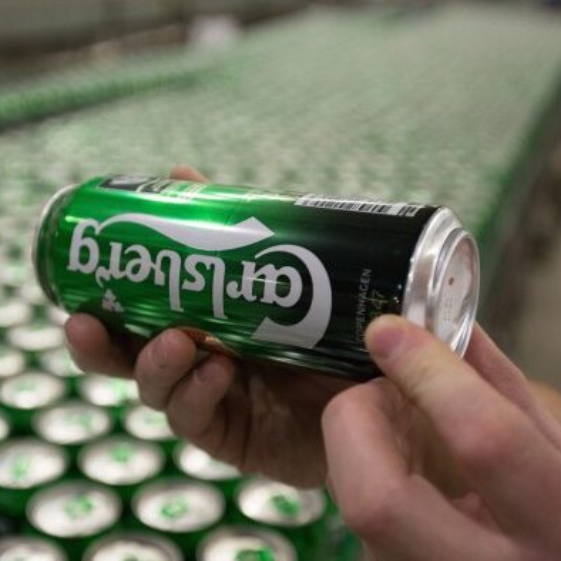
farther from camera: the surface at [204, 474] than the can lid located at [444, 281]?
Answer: Yes.
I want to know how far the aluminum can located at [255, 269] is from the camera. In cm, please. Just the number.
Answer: 42.9
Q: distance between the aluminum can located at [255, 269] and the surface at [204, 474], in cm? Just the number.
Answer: 10.8
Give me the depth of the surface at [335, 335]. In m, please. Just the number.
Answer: 0.415
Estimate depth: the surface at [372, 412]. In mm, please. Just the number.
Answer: 379
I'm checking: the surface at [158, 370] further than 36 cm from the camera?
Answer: Yes.
